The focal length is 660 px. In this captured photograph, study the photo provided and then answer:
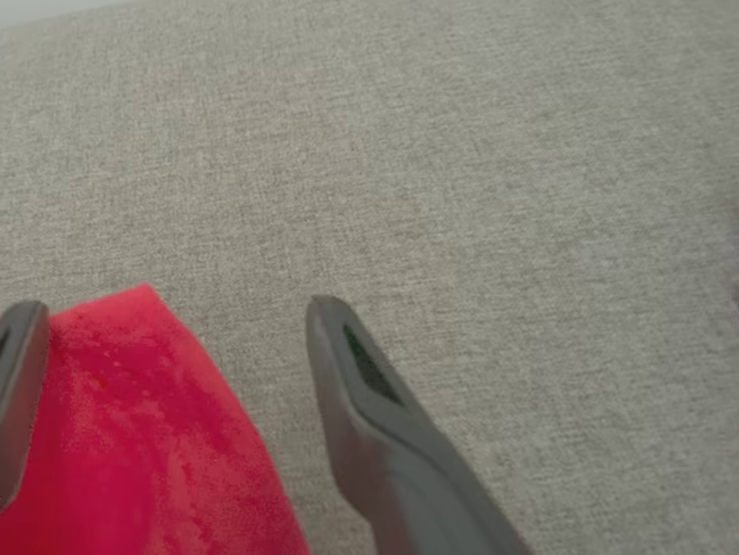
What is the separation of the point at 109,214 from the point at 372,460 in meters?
0.152

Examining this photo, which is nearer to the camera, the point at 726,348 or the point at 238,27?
the point at 726,348

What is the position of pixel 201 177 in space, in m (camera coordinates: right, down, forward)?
(-0.056, -0.034, 0.216)

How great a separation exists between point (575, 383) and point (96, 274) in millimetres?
134

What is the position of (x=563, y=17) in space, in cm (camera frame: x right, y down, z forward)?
(7.5, -10.4, 28.4)

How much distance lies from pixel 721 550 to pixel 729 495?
0.50 inches

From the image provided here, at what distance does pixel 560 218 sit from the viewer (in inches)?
8.37

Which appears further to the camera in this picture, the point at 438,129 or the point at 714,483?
the point at 438,129

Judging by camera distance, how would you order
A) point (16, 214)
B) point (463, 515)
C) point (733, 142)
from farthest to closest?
point (733, 142) → point (16, 214) → point (463, 515)

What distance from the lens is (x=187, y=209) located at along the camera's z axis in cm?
20.6

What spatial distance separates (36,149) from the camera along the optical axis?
0.733 feet

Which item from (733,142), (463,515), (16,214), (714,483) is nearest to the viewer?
(463,515)

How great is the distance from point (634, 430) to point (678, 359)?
0.025m

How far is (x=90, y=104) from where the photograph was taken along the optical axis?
0.242 metres

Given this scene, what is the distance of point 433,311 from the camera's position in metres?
0.189

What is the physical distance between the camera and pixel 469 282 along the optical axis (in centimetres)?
19.6

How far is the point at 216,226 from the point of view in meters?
0.202

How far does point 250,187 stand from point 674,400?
129 millimetres

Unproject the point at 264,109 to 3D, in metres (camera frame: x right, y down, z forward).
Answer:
(-0.038, -0.062, 0.240)

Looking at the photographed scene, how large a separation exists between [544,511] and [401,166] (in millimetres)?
110

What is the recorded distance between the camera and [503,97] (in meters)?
0.247

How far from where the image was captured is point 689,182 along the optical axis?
226mm

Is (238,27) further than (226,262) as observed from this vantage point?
Yes
